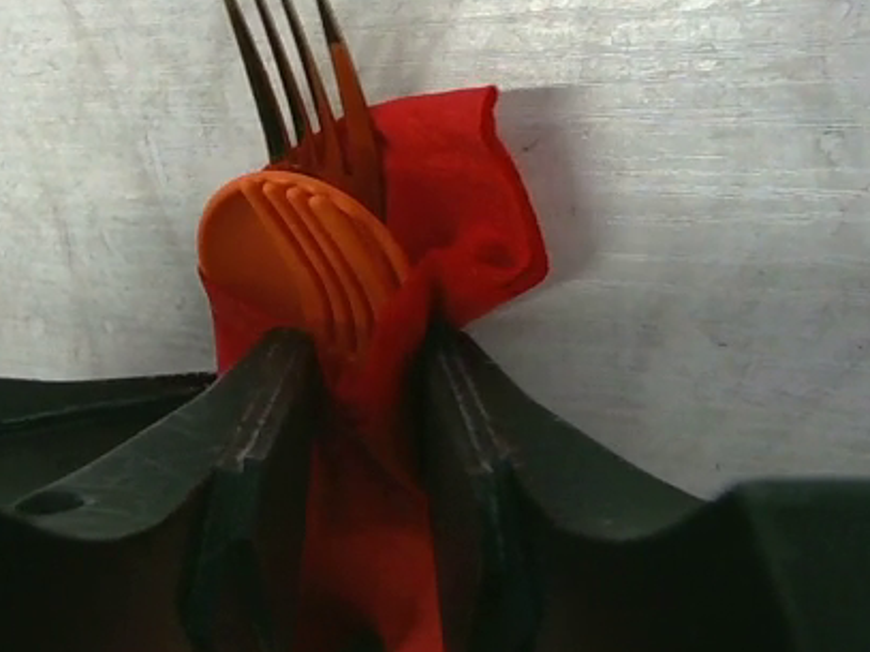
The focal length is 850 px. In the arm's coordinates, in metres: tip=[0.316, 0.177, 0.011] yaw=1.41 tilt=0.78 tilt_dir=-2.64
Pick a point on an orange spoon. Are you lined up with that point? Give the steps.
Orange spoon: at (291, 244)
Going straight down, the gripper lands at: (380, 318)
Error right in the image ≈ -0.003 m
Error up in the image ≈ 0.020 m
Image right, in the arm's axes = (cos(yaw), sin(yaw)) = (cos(1.41), sin(1.41)) = (0.160, 0.987)
Image up, in the arm's axes = (-sin(yaw), cos(yaw)) = (-0.987, 0.160)
Move = error right · image right + error up · image up = -0.003 · (0.160, 0.987) + 0.020 · (-0.987, 0.160) = (-0.020, 0.000) m
Target = tip + move = (0.316, 0.177) + (-0.020, 0.000) = (0.296, 0.177) m
Length of the move = √((-0.020)² + 0.000²) = 0.02000 m
Lined up (within 0.02 m)? 0.02000 ≥ 0.02, so no
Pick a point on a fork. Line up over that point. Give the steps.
Fork: at (328, 148)
Going straight down, the gripper lands at: (380, 318)
Error right in the image ≈ -0.004 m
Error up in the image ≈ 0.034 m
Image right, in the arm's axes = (cos(yaw), sin(yaw)) = (cos(1.41), sin(1.41)) = (0.160, 0.987)
Image up, in the arm's axes = (-sin(yaw), cos(yaw)) = (-0.987, 0.160)
Move = error right · image right + error up · image up = -0.004 · (0.160, 0.987) + 0.034 · (-0.987, 0.160) = (-0.034, 0.001) m
Target = tip + move = (0.316, 0.177) + (-0.034, 0.001) = (0.282, 0.178) m
Length of the move = √((-0.034)² + 0.001²) = 0.034 m
Lined up before moving (within 0.02 m)? 0.034 ≥ 0.02, so no
